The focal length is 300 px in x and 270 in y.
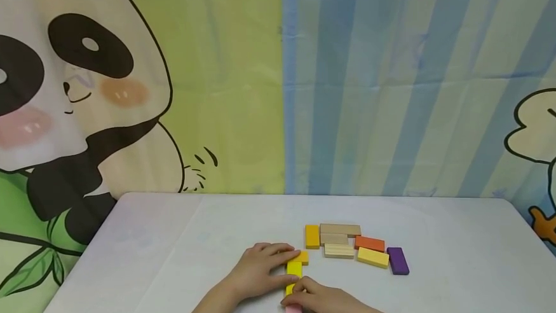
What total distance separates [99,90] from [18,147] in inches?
7.37

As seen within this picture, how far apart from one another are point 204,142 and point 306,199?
0.302m

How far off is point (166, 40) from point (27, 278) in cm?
52.9

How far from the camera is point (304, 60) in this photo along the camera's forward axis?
552mm

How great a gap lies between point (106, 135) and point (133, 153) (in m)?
0.073

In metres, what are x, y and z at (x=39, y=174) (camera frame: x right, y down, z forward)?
(-0.457, 0.038, 0.556)

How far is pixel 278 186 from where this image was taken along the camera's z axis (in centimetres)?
75.7

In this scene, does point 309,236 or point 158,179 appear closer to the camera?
point 309,236

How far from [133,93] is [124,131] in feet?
0.382

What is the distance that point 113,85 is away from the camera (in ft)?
1.980

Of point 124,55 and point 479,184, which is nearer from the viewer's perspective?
point 124,55

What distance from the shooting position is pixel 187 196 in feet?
2.545

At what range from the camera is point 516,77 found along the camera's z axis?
0.596 metres

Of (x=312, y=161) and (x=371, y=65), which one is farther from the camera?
(x=312, y=161)

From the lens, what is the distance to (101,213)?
70.9 cm

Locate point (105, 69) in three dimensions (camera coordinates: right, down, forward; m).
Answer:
(-0.340, -0.190, 0.589)

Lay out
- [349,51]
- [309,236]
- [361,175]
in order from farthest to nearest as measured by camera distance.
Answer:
1. [361,175]
2. [309,236]
3. [349,51]

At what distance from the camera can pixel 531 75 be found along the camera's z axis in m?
0.593

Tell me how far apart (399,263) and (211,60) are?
1.860 feet

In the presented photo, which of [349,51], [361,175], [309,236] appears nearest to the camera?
[349,51]

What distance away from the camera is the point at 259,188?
76.6 cm

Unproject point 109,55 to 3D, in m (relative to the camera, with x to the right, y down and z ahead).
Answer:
(-0.321, -0.211, 0.569)

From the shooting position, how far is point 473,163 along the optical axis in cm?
71.1
